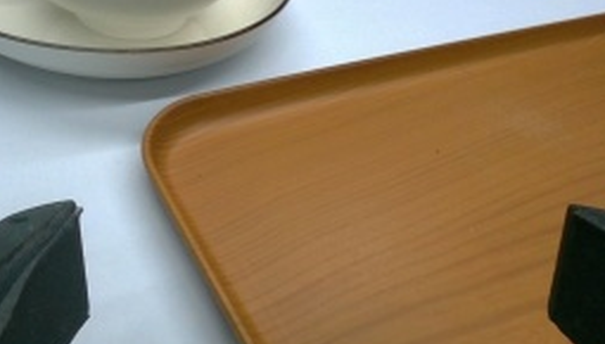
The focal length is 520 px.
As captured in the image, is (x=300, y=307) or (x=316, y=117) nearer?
(x=300, y=307)

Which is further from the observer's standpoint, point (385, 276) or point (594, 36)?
point (594, 36)

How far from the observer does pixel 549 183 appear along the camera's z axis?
0.889 ft

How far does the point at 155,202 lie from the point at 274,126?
75 mm

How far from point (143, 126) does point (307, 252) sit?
10.2cm

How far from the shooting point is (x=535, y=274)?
0.23 meters

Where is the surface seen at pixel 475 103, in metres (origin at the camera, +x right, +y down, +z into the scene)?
(0.099, -0.039, 0.307)

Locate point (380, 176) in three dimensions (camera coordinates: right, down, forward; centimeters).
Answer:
(3.7, 0.3, 25.4)

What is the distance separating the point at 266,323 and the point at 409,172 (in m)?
0.11

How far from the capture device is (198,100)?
249 mm

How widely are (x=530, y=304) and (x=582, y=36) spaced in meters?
0.24

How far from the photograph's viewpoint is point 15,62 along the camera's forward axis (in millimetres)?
264

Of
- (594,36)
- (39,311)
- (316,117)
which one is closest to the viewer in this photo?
(39,311)

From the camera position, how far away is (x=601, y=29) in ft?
1.27

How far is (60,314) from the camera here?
81 mm

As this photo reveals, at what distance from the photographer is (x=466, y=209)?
9.81 inches

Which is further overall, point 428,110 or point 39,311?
point 428,110

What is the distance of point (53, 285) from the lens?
79mm

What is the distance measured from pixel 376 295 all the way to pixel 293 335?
0.130 feet

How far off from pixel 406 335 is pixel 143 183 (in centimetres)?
12.8

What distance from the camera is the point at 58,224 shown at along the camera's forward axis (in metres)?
0.08

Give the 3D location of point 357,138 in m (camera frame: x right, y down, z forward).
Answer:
(0.027, -0.017, 0.269)

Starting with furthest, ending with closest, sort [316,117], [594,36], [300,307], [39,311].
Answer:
[594,36]
[316,117]
[300,307]
[39,311]
